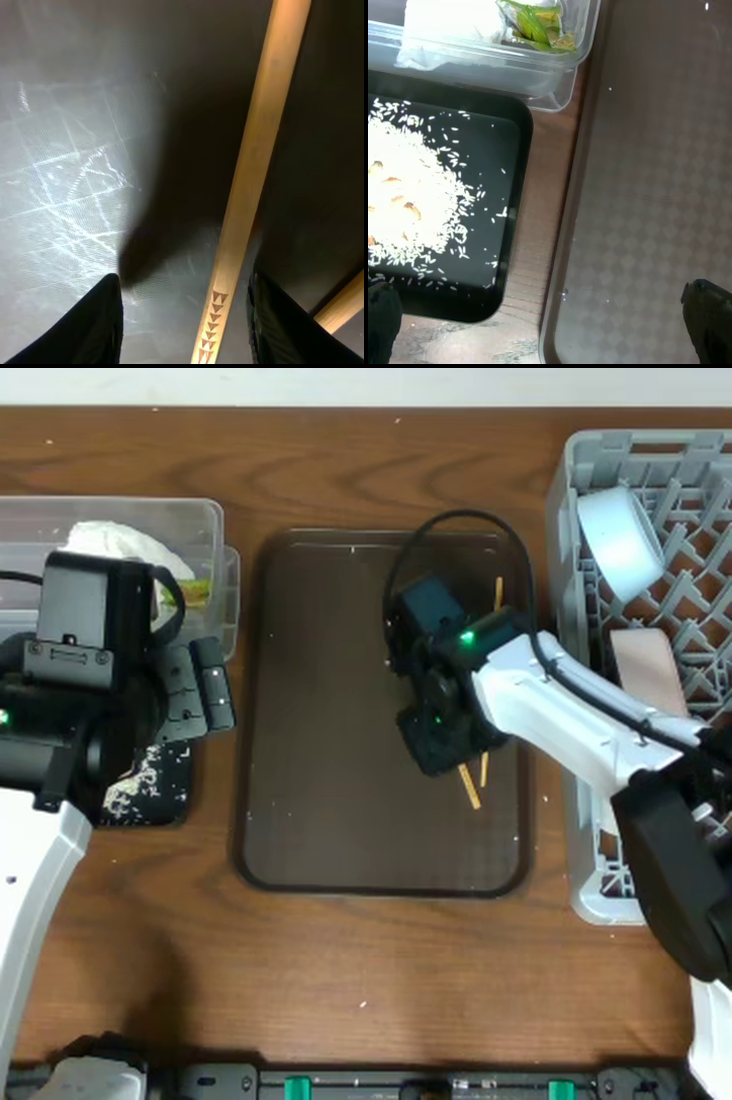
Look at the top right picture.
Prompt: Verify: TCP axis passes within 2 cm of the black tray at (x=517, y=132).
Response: no

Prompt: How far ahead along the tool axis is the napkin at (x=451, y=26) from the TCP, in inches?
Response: 10.3 in

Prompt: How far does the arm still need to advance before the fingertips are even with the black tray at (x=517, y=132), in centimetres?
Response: 23.0 cm

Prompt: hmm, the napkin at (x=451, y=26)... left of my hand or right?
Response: left

